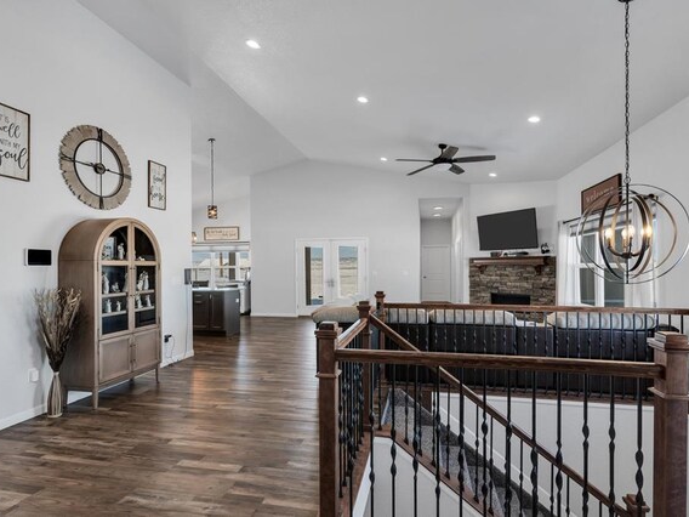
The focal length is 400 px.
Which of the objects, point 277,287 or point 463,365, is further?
point 277,287

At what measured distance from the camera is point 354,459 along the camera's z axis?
101 inches

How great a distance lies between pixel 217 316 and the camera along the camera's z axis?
747 cm

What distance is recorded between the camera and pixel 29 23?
3564 millimetres

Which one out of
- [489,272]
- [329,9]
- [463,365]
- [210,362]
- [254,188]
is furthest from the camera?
[254,188]

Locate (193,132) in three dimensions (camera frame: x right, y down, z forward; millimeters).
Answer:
(-2826, -2352, 7566)

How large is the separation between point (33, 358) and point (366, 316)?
2992mm

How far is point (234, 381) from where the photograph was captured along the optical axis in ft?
15.1

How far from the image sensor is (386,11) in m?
3.24

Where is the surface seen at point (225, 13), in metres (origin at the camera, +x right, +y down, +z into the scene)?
(-1.14, -2.33, 3.84)

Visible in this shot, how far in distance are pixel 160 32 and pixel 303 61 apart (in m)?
1.60

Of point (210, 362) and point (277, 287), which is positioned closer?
point (210, 362)

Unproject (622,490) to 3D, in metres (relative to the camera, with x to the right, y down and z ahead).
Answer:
(2.79, 2.32, 3.96)

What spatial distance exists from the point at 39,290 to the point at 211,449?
222 centimetres

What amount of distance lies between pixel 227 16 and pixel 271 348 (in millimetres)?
4505

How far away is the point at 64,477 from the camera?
2584 mm

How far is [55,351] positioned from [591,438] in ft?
17.0

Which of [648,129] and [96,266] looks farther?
[648,129]

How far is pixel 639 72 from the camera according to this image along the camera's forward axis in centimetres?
357

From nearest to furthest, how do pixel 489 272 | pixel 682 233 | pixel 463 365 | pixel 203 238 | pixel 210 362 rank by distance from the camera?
pixel 463 365
pixel 682 233
pixel 210 362
pixel 489 272
pixel 203 238

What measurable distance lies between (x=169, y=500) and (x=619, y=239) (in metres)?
6.16

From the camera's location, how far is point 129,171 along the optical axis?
15.4ft

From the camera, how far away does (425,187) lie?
368 inches
